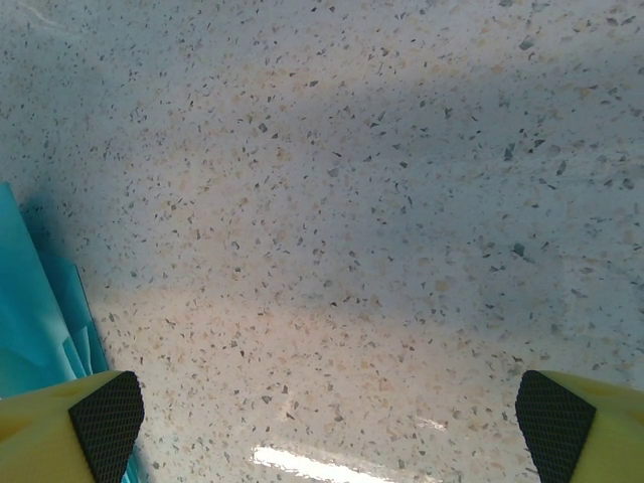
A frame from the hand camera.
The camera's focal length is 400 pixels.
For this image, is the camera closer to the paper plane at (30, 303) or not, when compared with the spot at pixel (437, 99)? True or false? false
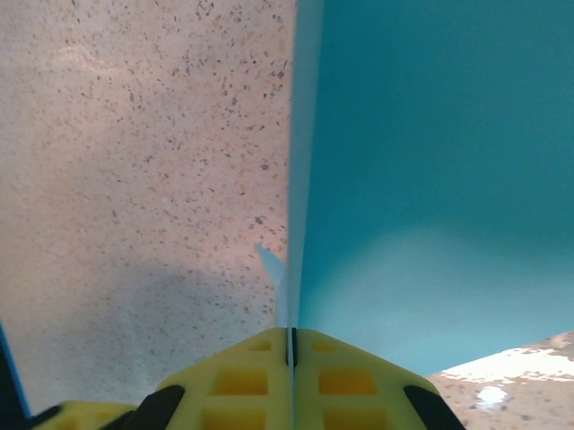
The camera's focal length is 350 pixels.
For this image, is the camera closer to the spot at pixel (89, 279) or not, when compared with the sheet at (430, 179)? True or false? false
